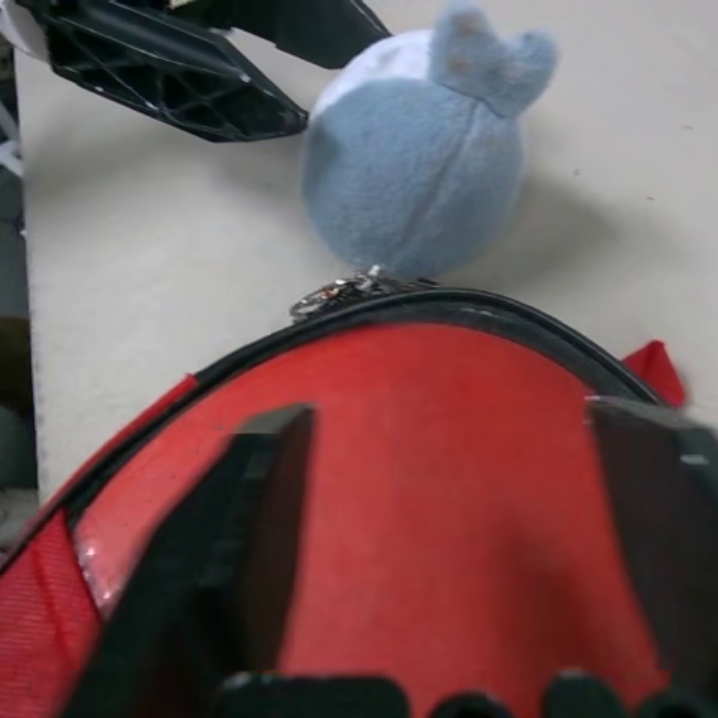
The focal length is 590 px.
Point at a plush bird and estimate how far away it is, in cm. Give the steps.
Position in the image: (412, 171)
Edge pixels: (315, 108), (522, 168)
Apparent size = √((522 - 315)² + (168 - 108)²) = 216 px
Physical size ≈ 7.0 cm
Distance = focal length × physical size / apparent size = 590 × 7.0 / 216 = 19.1 cm
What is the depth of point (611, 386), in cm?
16.5
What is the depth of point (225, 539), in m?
0.07
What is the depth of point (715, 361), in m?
0.19
